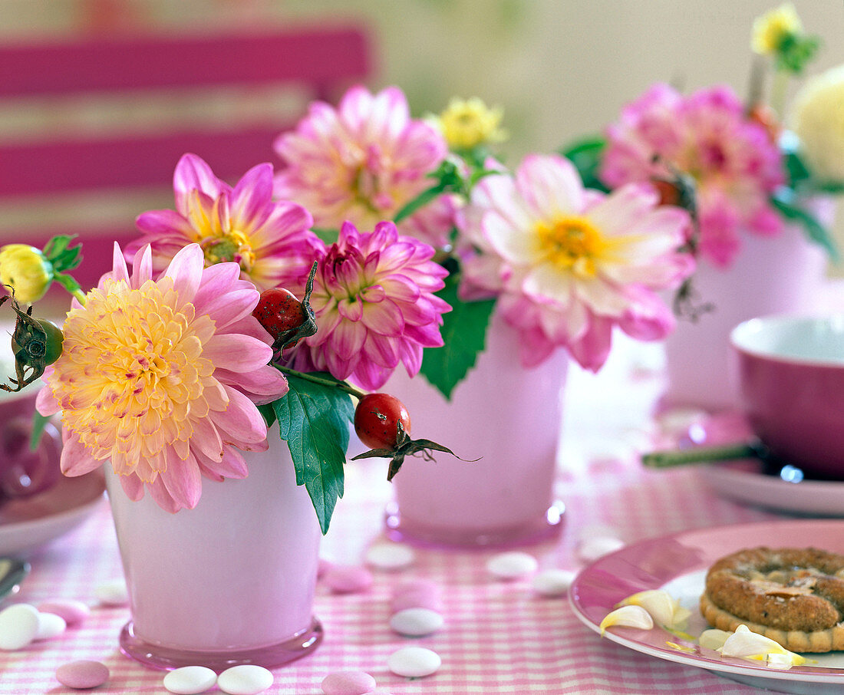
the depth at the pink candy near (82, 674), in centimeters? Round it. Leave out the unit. 61
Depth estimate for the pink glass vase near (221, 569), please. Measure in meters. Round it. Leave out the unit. 0.61
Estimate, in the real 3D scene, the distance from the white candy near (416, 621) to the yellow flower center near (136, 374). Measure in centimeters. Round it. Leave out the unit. 18
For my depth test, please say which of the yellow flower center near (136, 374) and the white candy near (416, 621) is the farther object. white candy
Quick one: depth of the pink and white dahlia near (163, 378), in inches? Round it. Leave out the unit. 22
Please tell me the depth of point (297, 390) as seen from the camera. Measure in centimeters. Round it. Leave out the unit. 59
